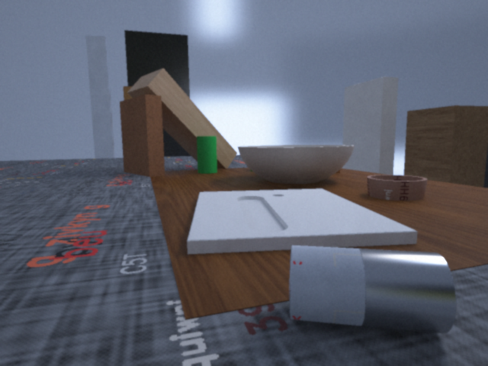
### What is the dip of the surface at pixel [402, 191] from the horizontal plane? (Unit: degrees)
84

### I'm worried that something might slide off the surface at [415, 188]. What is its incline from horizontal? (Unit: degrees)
86

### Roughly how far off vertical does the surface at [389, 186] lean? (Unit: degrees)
3

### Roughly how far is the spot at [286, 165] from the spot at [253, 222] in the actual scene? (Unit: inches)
7.9

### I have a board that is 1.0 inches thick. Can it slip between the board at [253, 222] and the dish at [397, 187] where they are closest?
Yes

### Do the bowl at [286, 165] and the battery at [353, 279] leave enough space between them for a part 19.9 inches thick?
No

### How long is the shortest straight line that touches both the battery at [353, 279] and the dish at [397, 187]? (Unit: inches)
9.0

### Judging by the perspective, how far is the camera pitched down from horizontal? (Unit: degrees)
8

